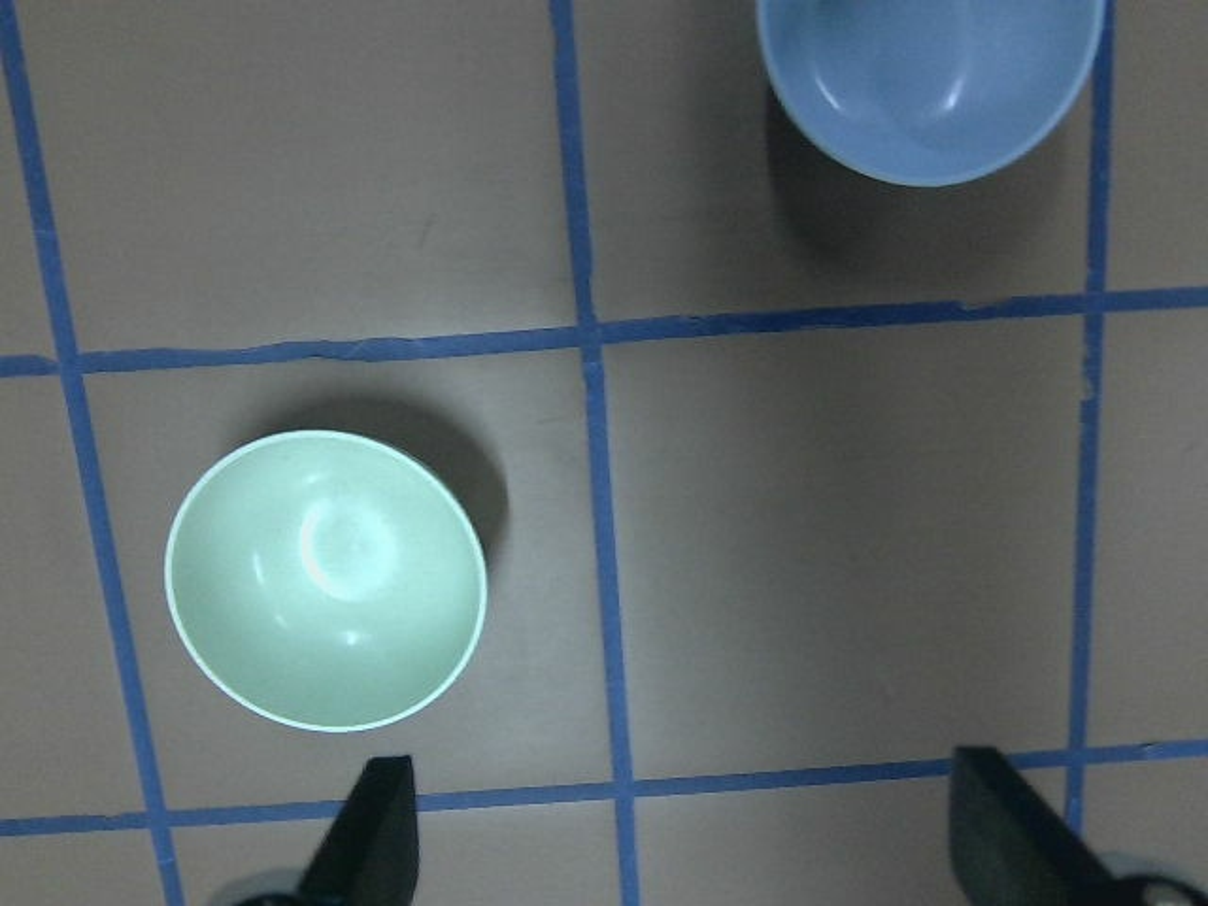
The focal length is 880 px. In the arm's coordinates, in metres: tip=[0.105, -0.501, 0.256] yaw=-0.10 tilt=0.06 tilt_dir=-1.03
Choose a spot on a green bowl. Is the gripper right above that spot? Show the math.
Green bowl: at (325, 570)
Where the gripper would land: (618, 485)
Offset right in the image: about -0.143 m
Offset up in the image: about -0.037 m
Image right, in the arm's axes = (cos(yaw), sin(yaw)) = (cos(-0.10), sin(-0.10)) = (0.995, -0.100)
Image up, in the arm's axes = (-sin(yaw), cos(yaw)) = (0.100, 0.995)
Move = offset right * image right + offset up * image up = -0.143 * (0.995, -0.100) + (-0.037) * (0.100, 0.995) = (-0.146, -0.023) m
New position = tip + move = (0.105, -0.501) + (-0.146, -0.023) = (-0.041, -0.524) m
Distance to move = sqrt((-0.146)^2 + (-0.023)^2) = 0.148 m
Lined up (within 0.02 m)? 0.148 >= 0.02, so no
